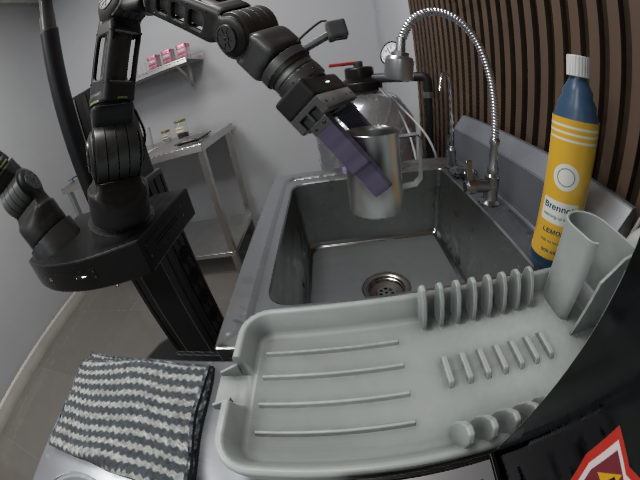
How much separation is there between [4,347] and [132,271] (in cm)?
188.0

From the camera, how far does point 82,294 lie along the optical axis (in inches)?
75.36

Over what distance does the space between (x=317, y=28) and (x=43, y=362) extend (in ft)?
9.678

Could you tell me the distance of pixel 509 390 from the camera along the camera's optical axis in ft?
0.690

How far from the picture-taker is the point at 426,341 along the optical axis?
0.282 metres

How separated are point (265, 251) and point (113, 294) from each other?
2.102 m

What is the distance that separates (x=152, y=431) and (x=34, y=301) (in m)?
2.239

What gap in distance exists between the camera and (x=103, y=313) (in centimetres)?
172.2

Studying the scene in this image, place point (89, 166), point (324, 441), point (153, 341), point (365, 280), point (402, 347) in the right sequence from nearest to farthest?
point (324, 441)
point (402, 347)
point (89, 166)
point (365, 280)
point (153, 341)

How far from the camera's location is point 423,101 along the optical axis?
1.073m

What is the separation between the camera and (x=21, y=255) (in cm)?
133.4

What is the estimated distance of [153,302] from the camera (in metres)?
0.912

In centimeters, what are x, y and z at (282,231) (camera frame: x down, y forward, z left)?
(-1.7, 57.8, 7.4)

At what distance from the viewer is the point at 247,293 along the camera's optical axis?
0.423 metres

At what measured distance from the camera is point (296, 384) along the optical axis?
264 millimetres

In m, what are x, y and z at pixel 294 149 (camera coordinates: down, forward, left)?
(-0.636, 2.015, 0.179)

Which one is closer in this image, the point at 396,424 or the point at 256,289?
the point at 396,424

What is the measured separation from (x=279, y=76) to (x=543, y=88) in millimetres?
462

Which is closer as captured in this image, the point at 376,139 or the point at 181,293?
the point at 376,139

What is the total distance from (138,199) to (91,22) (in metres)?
2.309

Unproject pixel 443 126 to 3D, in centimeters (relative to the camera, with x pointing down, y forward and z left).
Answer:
(-39.9, 92.9, -43.4)

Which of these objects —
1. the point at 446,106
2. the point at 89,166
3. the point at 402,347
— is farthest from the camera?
the point at 446,106

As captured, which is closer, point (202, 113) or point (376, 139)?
point (376, 139)
